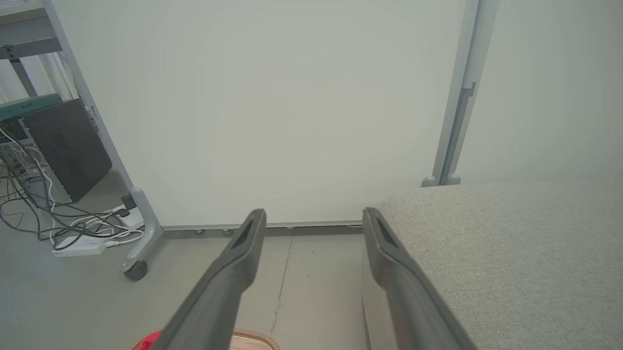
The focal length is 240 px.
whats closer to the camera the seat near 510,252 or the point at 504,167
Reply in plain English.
Looks like the seat near 510,252.

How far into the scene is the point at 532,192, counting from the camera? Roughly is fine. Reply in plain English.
The point at 532,192 sits about 403 millimeters away.

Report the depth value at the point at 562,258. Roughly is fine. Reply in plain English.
Roughly 269 millimeters from the viewpoint.

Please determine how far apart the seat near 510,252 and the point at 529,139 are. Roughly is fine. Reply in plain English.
Just about 570 millimeters.

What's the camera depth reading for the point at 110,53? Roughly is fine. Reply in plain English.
The depth is 570 millimeters.

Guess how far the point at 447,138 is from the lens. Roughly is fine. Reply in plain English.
Somewhere near 674 millimeters.

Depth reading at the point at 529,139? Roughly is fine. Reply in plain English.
Estimated at 655 millimeters.

